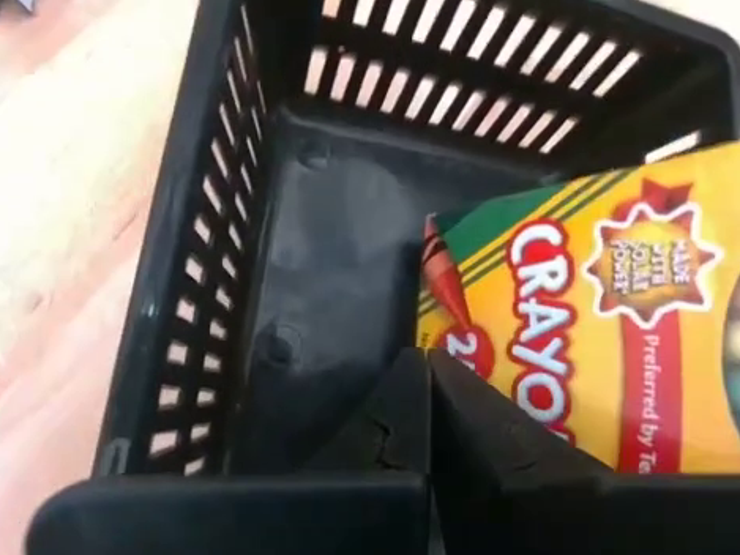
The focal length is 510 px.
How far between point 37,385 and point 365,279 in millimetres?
79

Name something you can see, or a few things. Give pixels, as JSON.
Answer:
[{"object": "yellow-and-green crayon box", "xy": [671, 309]}]

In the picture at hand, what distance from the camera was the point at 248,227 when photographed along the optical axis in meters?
0.13

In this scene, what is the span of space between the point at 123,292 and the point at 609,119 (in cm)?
12.9

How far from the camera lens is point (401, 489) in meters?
0.04

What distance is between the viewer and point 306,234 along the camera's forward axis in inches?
5.41

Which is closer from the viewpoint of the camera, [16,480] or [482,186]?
[16,480]

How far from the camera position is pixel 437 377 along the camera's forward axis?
9.0 cm

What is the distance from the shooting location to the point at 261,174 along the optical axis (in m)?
0.13

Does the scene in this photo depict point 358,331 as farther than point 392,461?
Yes

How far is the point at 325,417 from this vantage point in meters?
0.13

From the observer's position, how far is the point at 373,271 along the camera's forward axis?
0.14 metres

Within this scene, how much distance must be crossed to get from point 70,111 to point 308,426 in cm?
9.7

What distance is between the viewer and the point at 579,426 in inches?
3.03

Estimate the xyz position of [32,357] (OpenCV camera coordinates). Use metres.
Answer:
(-0.074, 0.018, 0.114)

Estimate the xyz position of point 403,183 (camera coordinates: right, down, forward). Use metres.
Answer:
(0.010, -0.027, 0.147)

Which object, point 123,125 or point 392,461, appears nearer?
point 392,461

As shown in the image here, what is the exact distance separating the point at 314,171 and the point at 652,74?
3.42 inches
